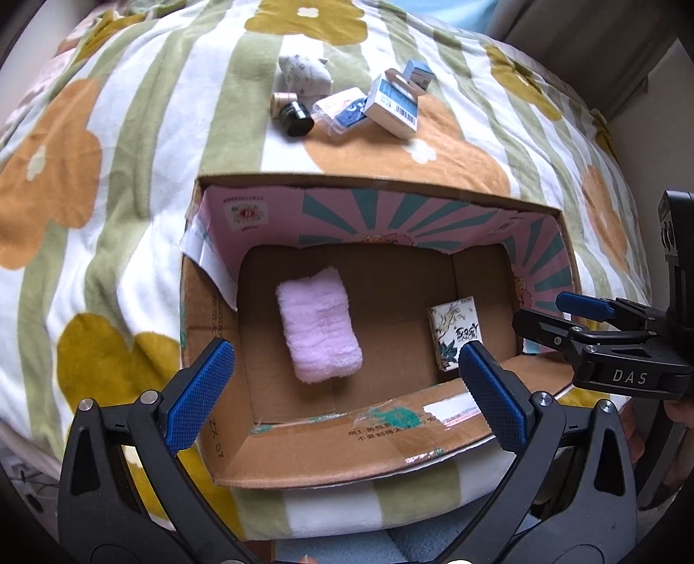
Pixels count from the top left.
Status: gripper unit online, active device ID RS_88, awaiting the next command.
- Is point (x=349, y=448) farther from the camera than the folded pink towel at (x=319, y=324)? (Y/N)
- N.
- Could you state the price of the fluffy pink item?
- The price of the fluffy pink item cannot be determined from the photo.
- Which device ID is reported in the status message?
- The reported device ID is RS_88.
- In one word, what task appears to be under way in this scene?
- Packing
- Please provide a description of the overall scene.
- An open cardboard box rests on a bed covering with stripes and large flowers, and it holds a fluffy pink item and a small white box with a dark printed design. Several small items, including a blue and white box, lie on the covering beyond it. Black gripper jaws with blue pads are visible in the foreground.
